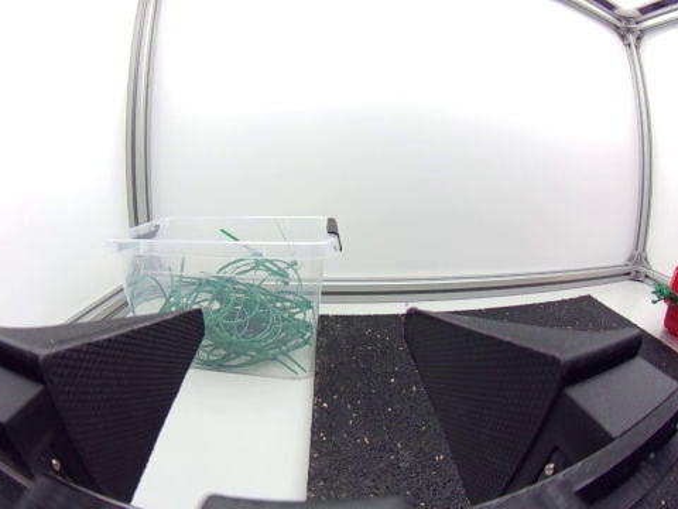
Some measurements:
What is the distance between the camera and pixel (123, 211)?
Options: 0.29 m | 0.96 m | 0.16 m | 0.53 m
0.53 m
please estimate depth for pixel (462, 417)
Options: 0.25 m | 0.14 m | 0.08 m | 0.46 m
0.08 m
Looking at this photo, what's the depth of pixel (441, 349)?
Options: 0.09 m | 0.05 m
0.09 m
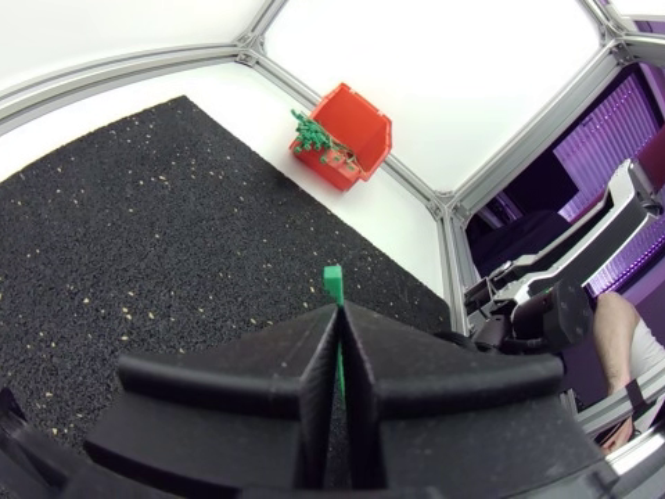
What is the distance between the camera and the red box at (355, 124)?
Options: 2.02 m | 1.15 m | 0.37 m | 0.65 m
0.65 m
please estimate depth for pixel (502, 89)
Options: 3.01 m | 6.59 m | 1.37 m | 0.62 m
0.62 m
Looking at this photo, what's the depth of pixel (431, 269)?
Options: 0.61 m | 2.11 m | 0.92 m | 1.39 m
0.61 m
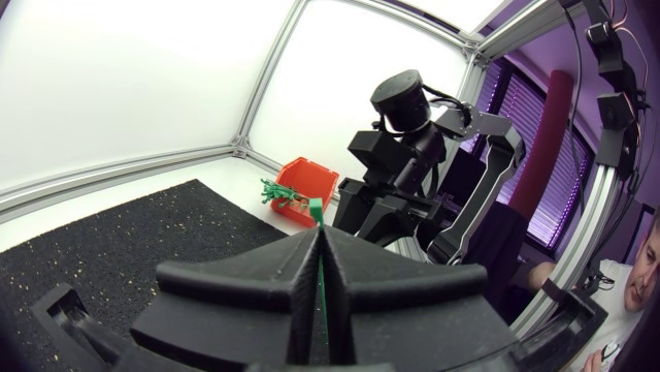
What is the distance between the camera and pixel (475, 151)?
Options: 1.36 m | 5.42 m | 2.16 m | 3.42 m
2.16 m
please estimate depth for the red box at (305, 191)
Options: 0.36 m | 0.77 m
0.77 m
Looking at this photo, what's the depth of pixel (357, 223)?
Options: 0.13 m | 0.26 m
0.26 m
